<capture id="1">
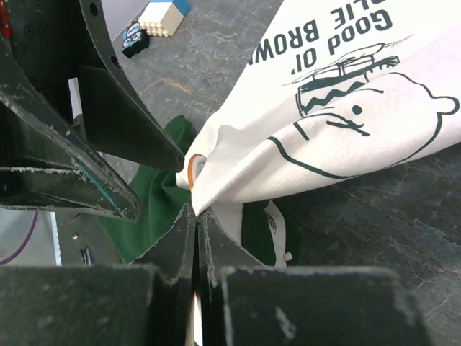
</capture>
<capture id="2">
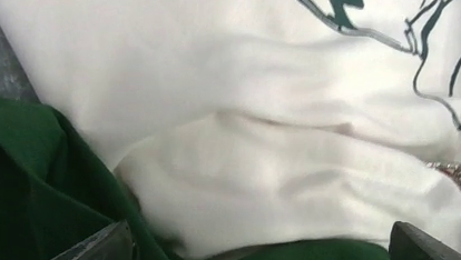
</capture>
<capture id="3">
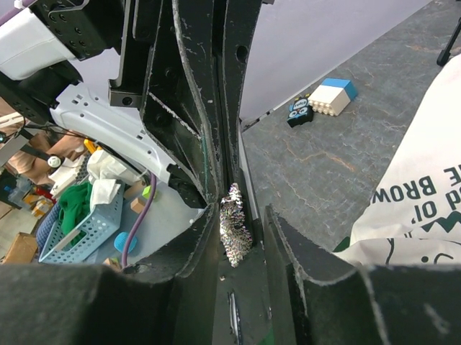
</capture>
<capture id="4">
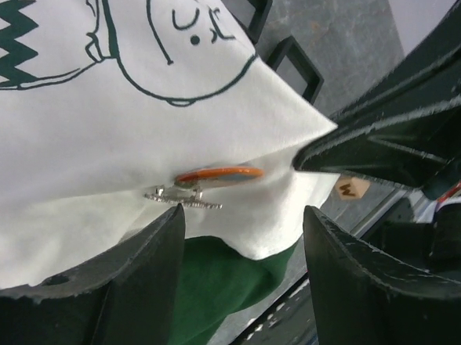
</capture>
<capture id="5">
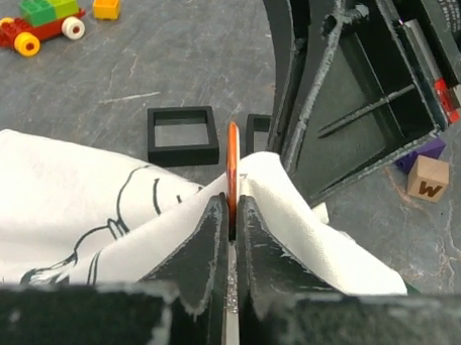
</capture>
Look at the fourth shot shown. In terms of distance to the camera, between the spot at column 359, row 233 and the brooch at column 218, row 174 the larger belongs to the spot at column 359, row 233.
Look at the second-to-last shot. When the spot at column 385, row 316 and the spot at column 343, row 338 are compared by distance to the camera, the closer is the spot at column 385, row 316.
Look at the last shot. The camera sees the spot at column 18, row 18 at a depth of 54.6 cm.
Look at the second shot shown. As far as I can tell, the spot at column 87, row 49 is 18.6 cm from the camera.
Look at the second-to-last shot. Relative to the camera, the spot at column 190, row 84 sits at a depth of 16.4 cm.
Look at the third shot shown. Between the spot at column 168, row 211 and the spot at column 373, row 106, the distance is 47.2 cm.
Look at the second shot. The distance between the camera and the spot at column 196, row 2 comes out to 20.0 cm.
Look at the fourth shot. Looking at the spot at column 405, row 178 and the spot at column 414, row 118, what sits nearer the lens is the spot at column 414, row 118.
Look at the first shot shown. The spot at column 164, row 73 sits 46.6 cm from the camera.
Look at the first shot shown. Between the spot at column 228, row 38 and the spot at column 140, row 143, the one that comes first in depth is the spot at column 140, row 143.
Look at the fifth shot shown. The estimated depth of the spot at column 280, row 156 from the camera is 17.4 cm.
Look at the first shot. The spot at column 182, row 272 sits 7.1 cm from the camera.
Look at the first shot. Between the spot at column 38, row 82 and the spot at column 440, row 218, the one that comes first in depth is the spot at column 38, row 82.
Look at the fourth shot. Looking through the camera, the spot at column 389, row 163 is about 17.9 cm away.
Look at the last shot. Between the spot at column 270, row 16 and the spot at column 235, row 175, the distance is 10.7 cm.
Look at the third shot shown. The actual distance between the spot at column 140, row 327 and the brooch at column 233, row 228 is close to 10.5 cm.
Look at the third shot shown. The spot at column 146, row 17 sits 16.1 cm from the camera.
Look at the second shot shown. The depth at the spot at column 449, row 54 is 24.3 cm.
